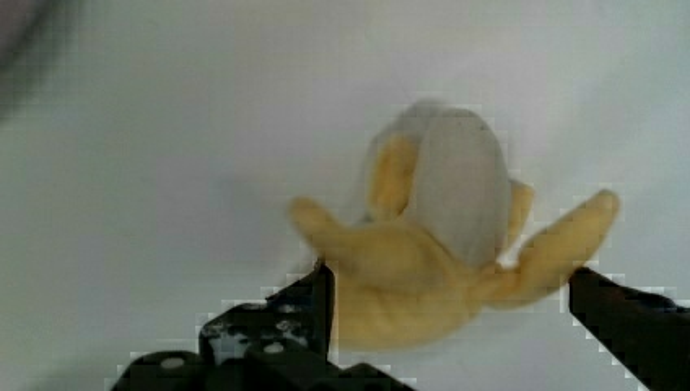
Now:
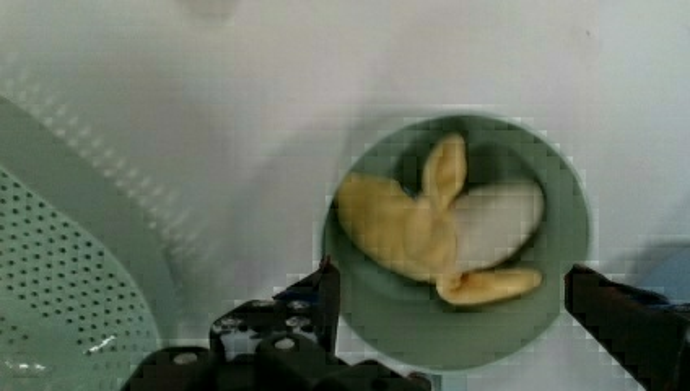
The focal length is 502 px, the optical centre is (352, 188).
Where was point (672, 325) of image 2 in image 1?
on the gripper
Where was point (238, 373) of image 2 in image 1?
on the gripper
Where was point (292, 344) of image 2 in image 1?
on the gripper
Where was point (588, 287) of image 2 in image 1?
on the gripper
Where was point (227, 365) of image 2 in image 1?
on the gripper
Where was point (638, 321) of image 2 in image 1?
on the gripper
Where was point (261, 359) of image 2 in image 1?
on the gripper
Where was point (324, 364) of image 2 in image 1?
on the gripper
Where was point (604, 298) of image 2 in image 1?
on the gripper
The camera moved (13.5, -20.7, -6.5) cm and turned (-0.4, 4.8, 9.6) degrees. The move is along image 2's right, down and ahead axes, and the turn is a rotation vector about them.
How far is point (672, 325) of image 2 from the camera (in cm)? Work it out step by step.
In image 1: it moves with the camera, so can't triangulate
Estimated depth ≈ 11.9 cm
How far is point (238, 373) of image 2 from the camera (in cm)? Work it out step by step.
In image 1: it moves with the camera, so can't triangulate
Estimated depth ≈ 10.1 cm
